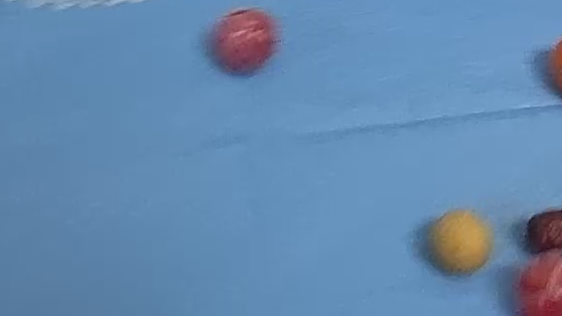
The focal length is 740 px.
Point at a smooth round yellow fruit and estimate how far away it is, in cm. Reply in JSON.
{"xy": [460, 239], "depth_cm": 30.0}
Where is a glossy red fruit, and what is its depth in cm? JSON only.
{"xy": [548, 284], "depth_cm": 28.5}
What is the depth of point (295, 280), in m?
0.31
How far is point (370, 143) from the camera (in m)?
0.35
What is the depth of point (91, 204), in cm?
32.8
